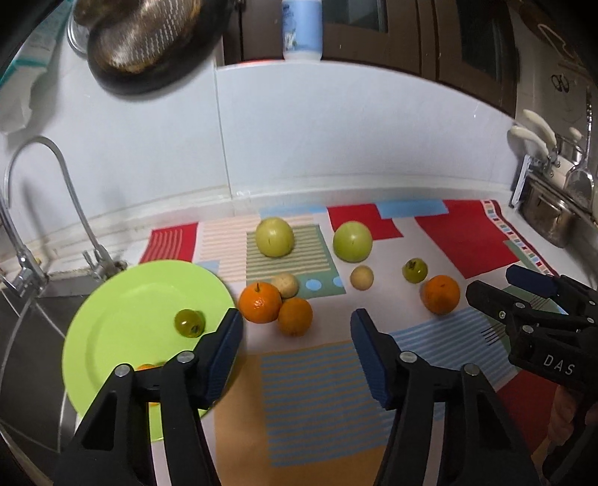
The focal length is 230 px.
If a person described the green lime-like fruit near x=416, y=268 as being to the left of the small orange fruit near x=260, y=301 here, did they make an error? yes
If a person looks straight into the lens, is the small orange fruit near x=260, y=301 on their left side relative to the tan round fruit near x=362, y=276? no
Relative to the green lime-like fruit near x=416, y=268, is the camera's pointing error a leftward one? yes
